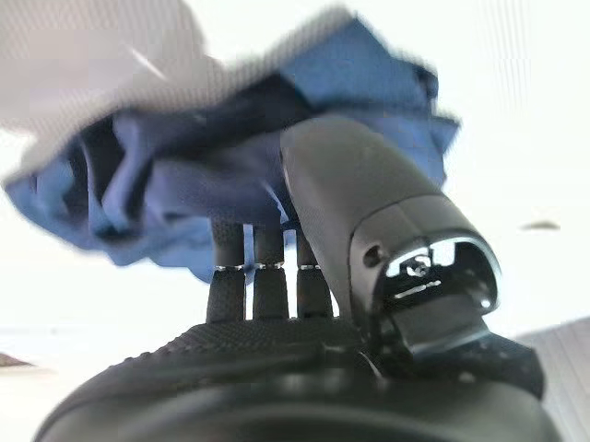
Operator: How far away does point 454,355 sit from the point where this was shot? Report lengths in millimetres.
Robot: Somewhere near 50 mm.
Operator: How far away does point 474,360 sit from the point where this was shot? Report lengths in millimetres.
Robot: Somewhere near 50 mm.
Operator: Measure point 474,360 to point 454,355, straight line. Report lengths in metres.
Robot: 0.004 m or so.
